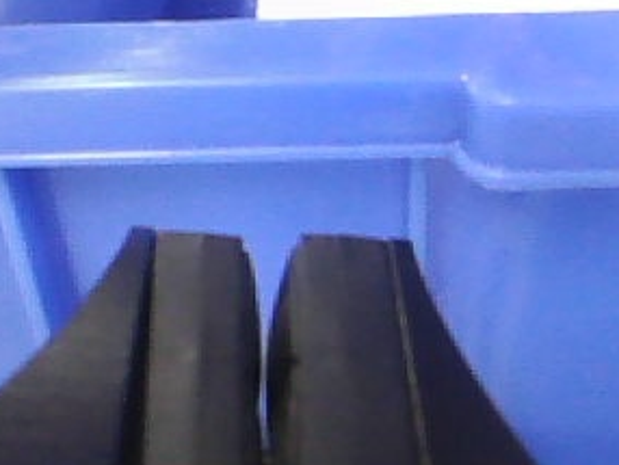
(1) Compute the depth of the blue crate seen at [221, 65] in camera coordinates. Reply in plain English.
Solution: Roughly 14.5 centimeters.
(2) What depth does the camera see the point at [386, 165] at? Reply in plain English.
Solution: Estimated at 16.2 centimeters.
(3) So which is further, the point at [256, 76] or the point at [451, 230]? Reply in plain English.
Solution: Farther: the point at [451, 230]
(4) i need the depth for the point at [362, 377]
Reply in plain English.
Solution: It's roughly 9.4 centimeters from the lens.
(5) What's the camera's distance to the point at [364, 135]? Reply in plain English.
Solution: The camera is 14.7 centimeters from the point at [364, 135].
